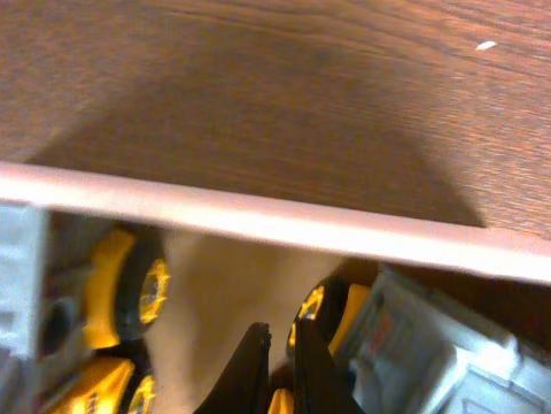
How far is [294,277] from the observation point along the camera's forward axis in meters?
0.14

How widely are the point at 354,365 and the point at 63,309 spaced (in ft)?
0.28

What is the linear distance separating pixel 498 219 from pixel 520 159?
0.94 inches

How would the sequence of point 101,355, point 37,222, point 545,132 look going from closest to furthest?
point 37,222 < point 101,355 < point 545,132

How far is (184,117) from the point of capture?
0.470 feet

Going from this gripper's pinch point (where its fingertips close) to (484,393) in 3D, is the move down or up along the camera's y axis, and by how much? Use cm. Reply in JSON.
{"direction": "down", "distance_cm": 1.9}

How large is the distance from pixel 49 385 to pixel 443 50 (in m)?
0.16

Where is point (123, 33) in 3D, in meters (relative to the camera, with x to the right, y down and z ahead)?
(-0.059, -0.067, 0.143)

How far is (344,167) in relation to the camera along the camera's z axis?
0.467 feet

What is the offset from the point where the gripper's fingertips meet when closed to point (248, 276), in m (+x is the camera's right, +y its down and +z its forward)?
(-0.009, -0.008, 0.048)

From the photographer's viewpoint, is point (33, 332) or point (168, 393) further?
point (168, 393)

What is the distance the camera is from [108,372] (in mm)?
113

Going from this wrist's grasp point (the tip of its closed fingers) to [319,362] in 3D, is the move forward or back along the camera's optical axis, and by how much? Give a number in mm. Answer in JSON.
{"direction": "back", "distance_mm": 24}

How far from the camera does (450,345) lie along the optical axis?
0.345 feet

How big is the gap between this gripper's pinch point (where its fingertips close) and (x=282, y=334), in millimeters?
51

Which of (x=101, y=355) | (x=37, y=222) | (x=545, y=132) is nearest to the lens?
(x=37, y=222)

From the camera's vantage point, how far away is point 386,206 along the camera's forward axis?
0.14m

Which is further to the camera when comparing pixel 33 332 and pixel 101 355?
pixel 101 355

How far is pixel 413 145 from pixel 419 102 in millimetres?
16

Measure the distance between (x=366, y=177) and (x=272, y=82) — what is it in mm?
51

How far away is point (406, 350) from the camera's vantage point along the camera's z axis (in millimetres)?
111

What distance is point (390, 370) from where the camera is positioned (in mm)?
112

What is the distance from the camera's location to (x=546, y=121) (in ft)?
0.46

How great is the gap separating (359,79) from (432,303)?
0.08 meters

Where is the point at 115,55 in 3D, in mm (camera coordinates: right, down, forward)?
(-62, -59, 143)

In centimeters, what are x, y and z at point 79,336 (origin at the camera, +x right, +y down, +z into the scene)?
(-5.4, 3.6, 10.1)

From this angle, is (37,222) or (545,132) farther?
(545,132)
